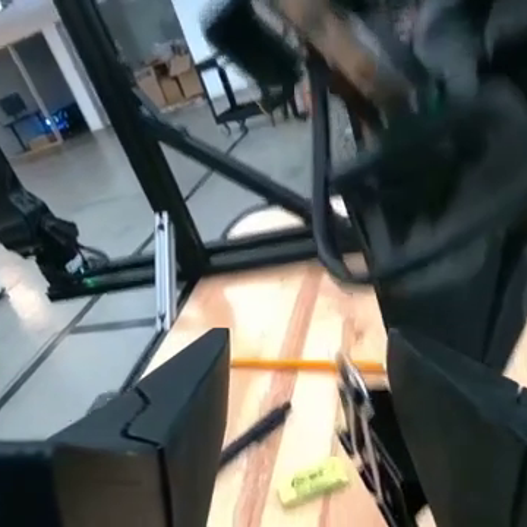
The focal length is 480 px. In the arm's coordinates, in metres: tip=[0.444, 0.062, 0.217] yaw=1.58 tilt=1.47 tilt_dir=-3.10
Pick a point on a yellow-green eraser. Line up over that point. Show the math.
Yellow-green eraser: at (322, 477)
Spot straight below the gripper: below the picture
Error right in the picture ≈ -0.043 m
Error up in the picture ≈ 0.142 m
Picture right, in the arm's axes = (cos(yaw), sin(yaw)) = (cos(1.58), sin(1.58)) = (-0.009, 1.000)
Picture up, in the arm's axes = (-sin(yaw), cos(yaw)) = (-1.000, -0.009)
Move = error right × picture right + error up × picture up = -0.043 × (-0.009, 1.000) + 0.142 × (-1.000, -0.009) = (-0.142, -0.044) m
New position = tip + move = (0.444, 0.062) + (-0.142, -0.044) = (0.302, 0.018) m
Distance to move = √((-0.142)² + (-0.044)²) = 0.149 m
Lined up to begin with (within 0.02 m)? 0.149 ≥ 0.02, so no
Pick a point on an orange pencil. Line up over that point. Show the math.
Orange pencil: at (293, 365)
Spot straight below the gripper: below the picture
Error right in the picture ≈ -0.055 m
Error up in the picture ≈ 0.267 m
Picture right, in the arm's axes = (cos(yaw), sin(yaw)) = (cos(1.58), sin(1.58)) = (-0.009, 1.000)
Picture up, in the arm's axes = (-sin(yaw), cos(yaw)) = (-1.000, -0.009)
Move = error right × picture right + error up × picture up = -0.055 × (-0.009, 1.000) + 0.267 × (-1.000, -0.009) = (-0.267, -0.057) m
New position = tip + move = (0.444, 0.062) + (-0.267, -0.057) = (0.177, 0.005) m
Distance to move = √((-0.267)² + (-0.057)²) = 0.273 m
Lined up to begin with (within 0.02 m)? 0.273 ≥ 0.02, so no
